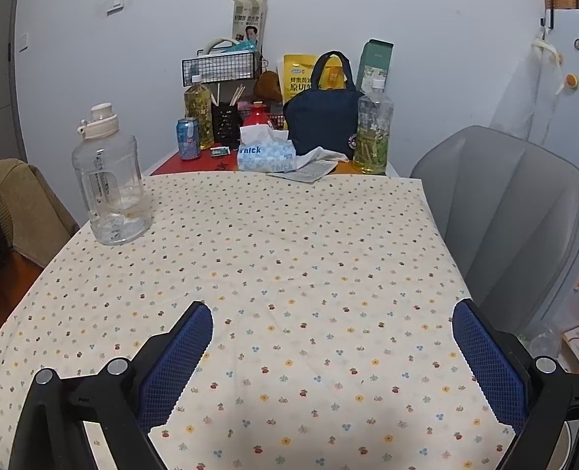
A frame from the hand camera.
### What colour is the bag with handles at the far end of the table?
Dark navy blue.

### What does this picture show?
Two gripper fingers reach over a table with a spotted cloth, with a clear jug on the left, a grey chair on the right, and bottles, bags and tissues at the far end.

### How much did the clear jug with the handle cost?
I can't tell its price from the photo.

### So how much further back is point [254, 148] than point [516, 391], then? (in m) Answer in JSON.
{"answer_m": 0.635}

### In terms of distance to the camera, which is greater: the flowered tablecloth @ [281, 248] or the blue can @ [188, 138]? Answer in JSON.
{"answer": "blue can"}

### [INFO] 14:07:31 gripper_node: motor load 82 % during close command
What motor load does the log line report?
The log reports a motor load of 82 %.

